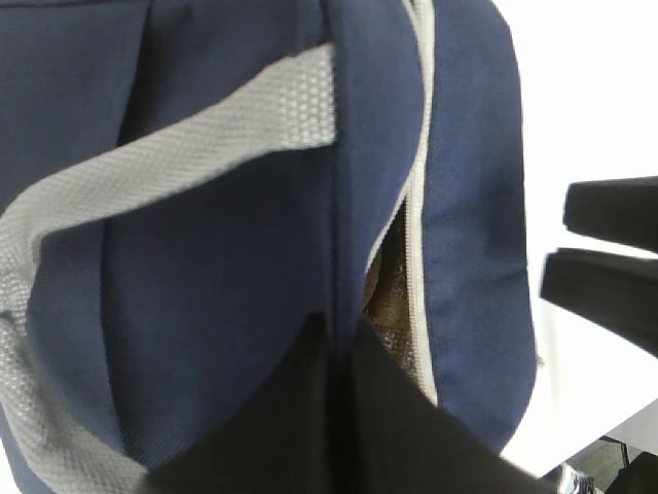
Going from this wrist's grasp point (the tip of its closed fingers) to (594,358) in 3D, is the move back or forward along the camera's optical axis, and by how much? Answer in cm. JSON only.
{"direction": "forward", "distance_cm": 42.9}

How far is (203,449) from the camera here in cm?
6.4

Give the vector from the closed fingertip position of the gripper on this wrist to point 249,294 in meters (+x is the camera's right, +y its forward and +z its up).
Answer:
(-0.023, 0.009, 0.015)

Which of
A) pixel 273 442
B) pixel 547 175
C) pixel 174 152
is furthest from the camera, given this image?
pixel 547 175

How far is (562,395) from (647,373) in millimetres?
166

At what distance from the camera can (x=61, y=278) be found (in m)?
0.14

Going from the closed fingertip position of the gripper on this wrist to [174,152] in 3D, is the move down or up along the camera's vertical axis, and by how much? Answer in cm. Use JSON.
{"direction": "up", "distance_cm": 4.9}

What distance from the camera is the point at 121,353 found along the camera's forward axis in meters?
0.14

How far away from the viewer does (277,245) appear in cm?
12.6

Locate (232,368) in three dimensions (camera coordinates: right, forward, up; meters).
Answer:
(-0.025, 0.133, -0.036)

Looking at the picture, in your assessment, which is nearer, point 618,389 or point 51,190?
point 51,190

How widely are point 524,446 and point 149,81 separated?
1.575 ft

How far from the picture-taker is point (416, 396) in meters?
0.08

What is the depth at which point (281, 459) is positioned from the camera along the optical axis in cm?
6.2

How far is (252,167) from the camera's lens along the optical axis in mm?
122

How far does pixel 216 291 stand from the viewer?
131 mm

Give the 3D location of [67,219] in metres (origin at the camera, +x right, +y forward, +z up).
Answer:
(-0.067, 0.130, 0.003)

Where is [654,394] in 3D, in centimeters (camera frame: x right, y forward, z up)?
(39.1, 61.4, -19.9)

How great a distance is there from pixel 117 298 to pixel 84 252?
0.02m

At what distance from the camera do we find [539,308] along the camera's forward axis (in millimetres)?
501

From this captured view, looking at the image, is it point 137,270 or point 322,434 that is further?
point 137,270

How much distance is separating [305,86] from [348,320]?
50 millimetres

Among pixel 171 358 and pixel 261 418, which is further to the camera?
pixel 171 358

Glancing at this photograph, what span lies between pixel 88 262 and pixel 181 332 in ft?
0.10

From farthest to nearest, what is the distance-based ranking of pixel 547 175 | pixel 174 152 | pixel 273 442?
pixel 547 175, pixel 174 152, pixel 273 442

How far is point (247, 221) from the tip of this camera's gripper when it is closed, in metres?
0.04
